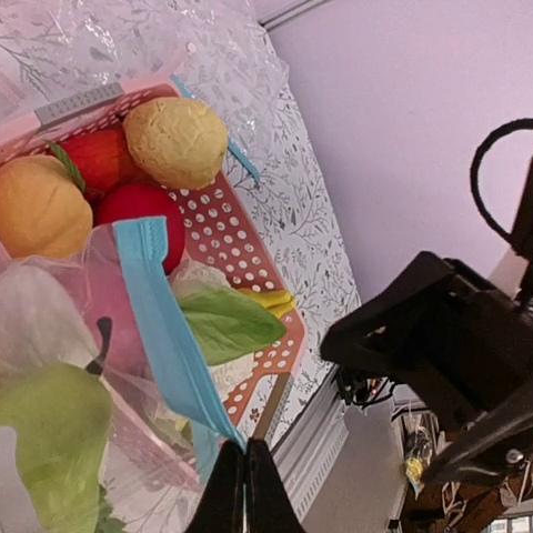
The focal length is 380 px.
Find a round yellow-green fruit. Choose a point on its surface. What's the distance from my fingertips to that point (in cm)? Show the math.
Where the fingertips would meet: at (244, 453), depth ≈ 9.4 cm
Round yellow-green fruit: at (176, 136), depth ≈ 24.7 cm
Ahead = object depth - fingertip depth = 24.7 - 9.4 = 15.3 cm
Right of the fingertips ≈ -4.6 cm
Down from the fingertips ≈ -13.8 cm
Distance = √(ahead² + right² + down²) = √(15.3² + (-4.6)² + (-13.8)²) = 21.1 cm
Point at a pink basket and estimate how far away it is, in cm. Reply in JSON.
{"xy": [222, 238], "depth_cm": 36.1}
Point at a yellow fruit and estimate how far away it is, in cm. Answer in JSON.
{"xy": [38, 213], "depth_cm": 18.1}
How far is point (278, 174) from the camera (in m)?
0.61
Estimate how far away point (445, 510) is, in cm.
290.5
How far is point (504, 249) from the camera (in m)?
0.67
